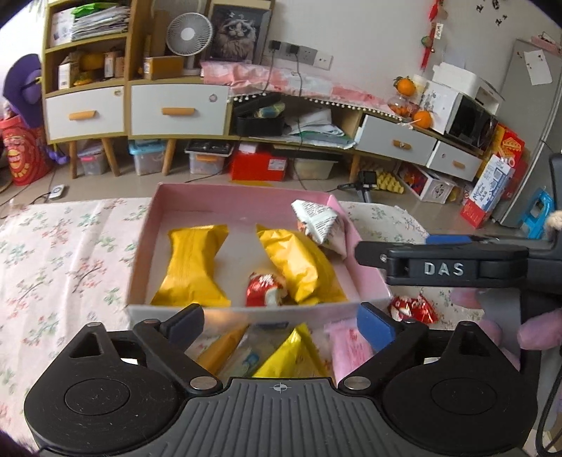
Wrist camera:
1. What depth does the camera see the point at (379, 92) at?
The point at (379, 92) sits about 115.7 cm away.
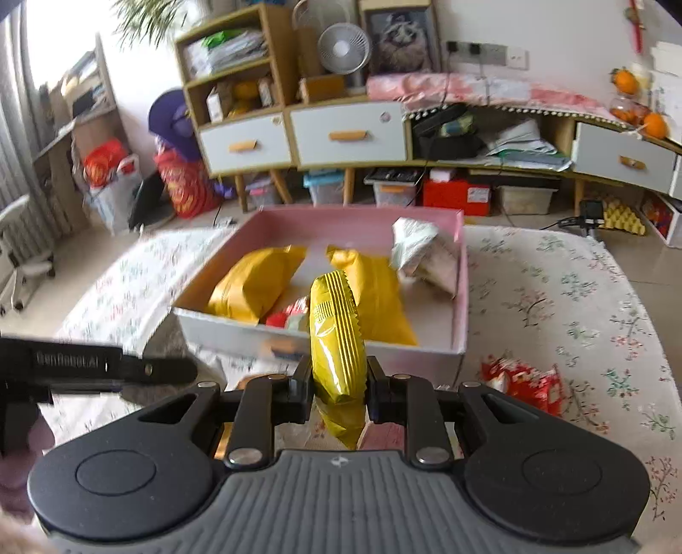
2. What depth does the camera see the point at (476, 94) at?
The point at (476, 94) sits about 73.9 cm away.
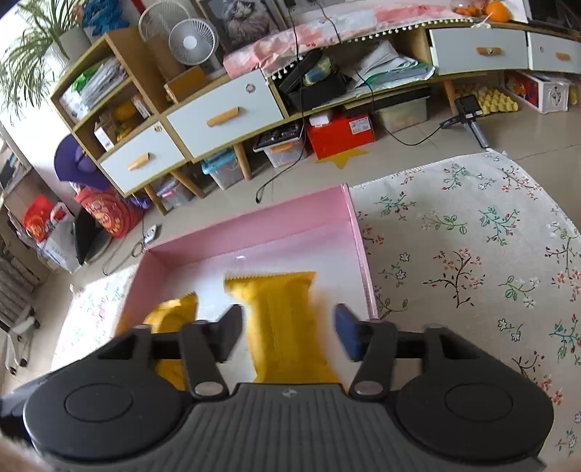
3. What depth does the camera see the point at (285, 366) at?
The point at (285, 366) sits about 14.6 cm away.
